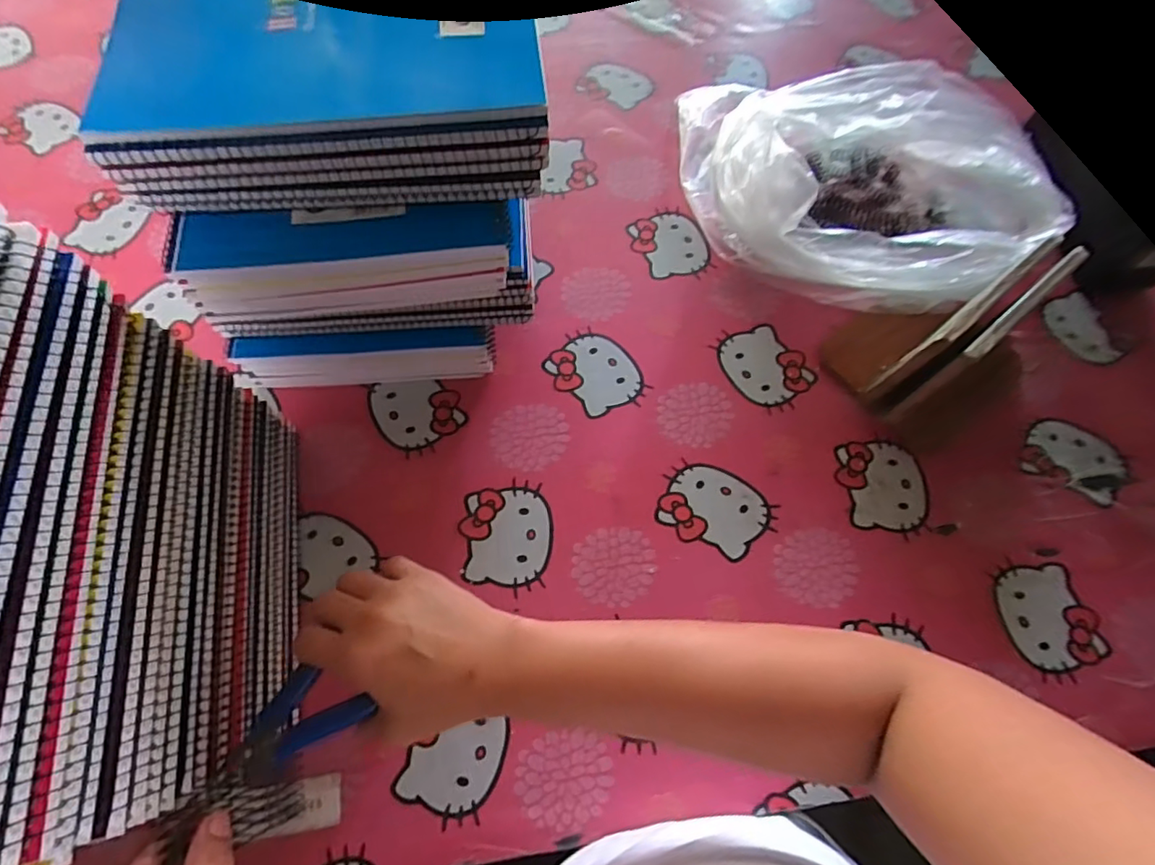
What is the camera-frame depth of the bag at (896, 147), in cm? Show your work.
Edges: (693, 215), (1046, 167)
True span across the line of sight ≈ 34.6 cm
Span in pixels = √((1046 - 693)² + (215 - 167)²) = 356 px
Focal length ≈ 580 px
Depth = focal length · true span / span in pixels = 580 · 34.6 / 356 = 56.4 cm
